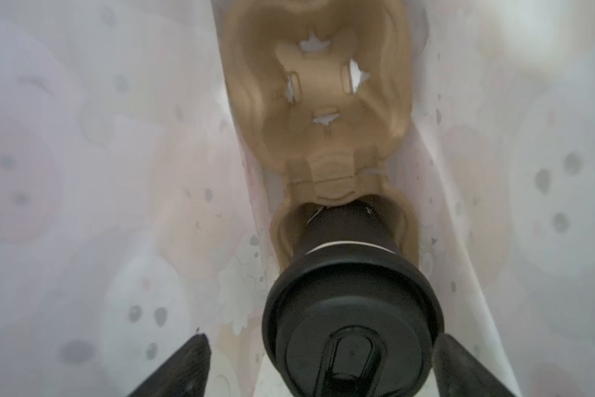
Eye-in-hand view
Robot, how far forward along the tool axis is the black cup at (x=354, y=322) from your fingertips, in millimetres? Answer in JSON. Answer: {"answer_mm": 21}
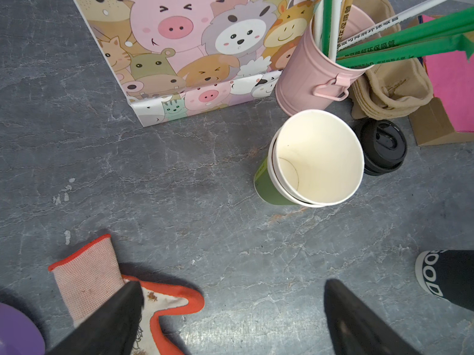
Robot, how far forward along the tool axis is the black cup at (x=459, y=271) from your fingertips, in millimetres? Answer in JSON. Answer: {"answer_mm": 116}
